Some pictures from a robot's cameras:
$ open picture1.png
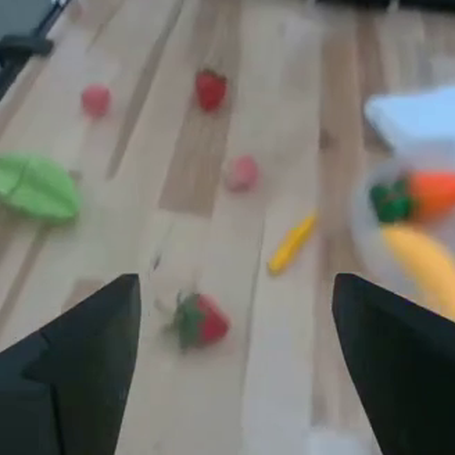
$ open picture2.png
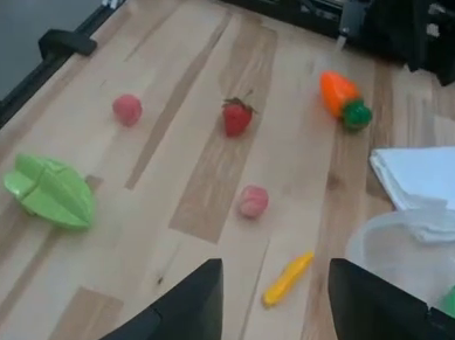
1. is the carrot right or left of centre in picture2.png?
right
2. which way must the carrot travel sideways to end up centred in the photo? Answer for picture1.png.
left
